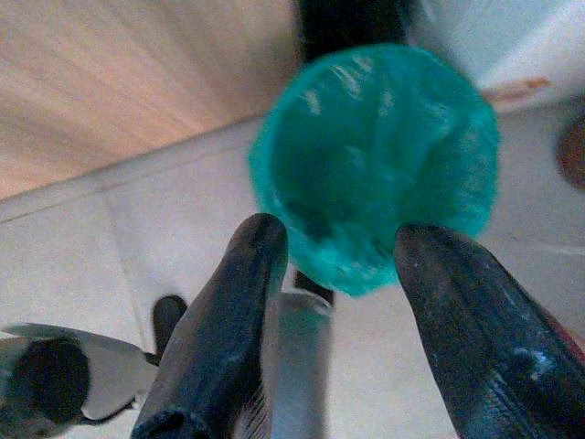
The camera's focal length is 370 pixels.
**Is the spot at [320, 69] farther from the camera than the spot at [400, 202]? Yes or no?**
no

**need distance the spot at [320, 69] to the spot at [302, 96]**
3.6 cm

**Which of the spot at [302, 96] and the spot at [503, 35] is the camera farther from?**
the spot at [302, 96]

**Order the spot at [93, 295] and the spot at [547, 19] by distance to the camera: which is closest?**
the spot at [547, 19]

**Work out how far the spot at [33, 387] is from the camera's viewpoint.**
30.1 cm

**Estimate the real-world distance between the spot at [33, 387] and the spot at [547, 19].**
49.9 cm

